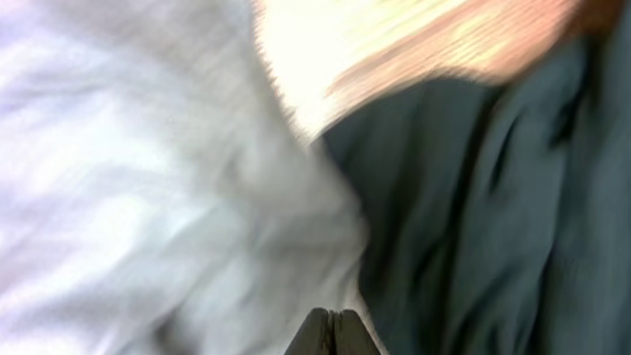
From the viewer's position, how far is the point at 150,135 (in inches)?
8.79

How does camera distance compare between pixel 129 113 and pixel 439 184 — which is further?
pixel 129 113

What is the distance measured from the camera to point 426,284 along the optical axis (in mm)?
188

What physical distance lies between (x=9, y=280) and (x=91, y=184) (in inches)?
2.71

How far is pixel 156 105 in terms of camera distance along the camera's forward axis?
223 millimetres

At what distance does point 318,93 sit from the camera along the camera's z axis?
22.2 centimetres

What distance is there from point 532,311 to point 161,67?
0.212 metres

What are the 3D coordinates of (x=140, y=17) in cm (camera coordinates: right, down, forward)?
(-9.3, -8.5, 22.1)

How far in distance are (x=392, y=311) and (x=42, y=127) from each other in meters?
0.205

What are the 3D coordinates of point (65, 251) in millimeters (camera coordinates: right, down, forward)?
(-135, 40, 226)

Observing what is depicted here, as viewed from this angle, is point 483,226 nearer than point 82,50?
Yes

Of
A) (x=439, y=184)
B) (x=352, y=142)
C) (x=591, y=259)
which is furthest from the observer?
(x=352, y=142)

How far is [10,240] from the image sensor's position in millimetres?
225

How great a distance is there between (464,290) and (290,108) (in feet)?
0.412

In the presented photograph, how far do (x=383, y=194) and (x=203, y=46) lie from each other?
123 millimetres

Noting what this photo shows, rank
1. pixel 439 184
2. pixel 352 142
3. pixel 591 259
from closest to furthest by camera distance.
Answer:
pixel 591 259
pixel 439 184
pixel 352 142

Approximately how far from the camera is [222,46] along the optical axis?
0.727ft

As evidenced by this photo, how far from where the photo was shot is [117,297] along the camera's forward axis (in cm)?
22.6

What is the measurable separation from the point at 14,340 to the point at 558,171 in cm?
28.5

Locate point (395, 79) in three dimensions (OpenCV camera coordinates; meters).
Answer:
(0.044, -0.053, 0.222)

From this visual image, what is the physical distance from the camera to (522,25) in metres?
0.220

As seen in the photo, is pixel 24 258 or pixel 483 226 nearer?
pixel 483 226

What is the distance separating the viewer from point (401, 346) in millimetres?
196
